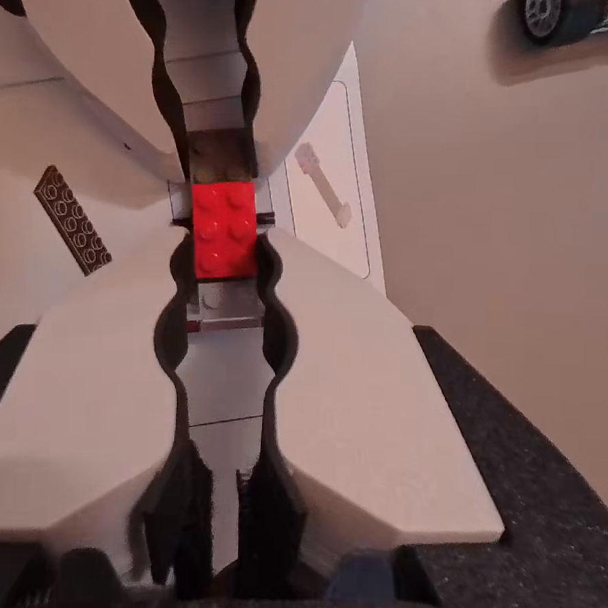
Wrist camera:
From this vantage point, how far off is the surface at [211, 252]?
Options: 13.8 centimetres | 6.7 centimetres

13.8 centimetres

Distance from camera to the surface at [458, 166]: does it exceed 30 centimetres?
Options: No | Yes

No

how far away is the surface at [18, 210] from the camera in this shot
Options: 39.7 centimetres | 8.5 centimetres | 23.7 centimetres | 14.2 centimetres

14.2 centimetres

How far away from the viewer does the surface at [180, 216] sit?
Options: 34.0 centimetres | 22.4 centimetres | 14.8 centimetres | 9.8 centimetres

14.8 centimetres

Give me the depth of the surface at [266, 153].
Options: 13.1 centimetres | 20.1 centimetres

13.1 centimetres

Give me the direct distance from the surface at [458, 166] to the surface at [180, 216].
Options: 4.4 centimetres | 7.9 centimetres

7.9 centimetres

